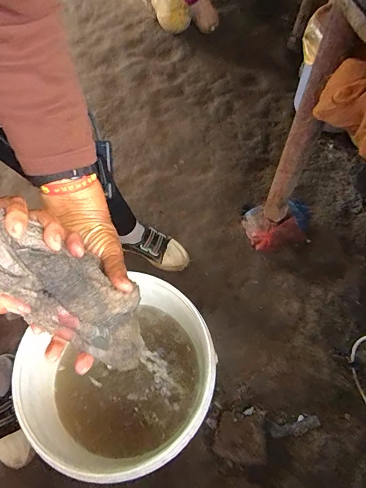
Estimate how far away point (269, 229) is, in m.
0.938
